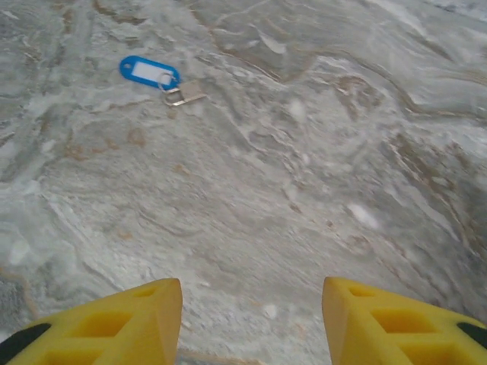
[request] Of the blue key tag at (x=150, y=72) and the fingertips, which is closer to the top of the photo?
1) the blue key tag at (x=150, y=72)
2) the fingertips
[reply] 1
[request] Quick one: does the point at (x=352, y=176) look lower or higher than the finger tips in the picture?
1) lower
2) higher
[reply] 2
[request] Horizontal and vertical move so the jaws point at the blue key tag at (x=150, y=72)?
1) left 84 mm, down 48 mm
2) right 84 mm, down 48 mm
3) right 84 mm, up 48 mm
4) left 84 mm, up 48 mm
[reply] 4
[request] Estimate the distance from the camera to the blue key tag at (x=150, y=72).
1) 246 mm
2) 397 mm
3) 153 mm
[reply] 1
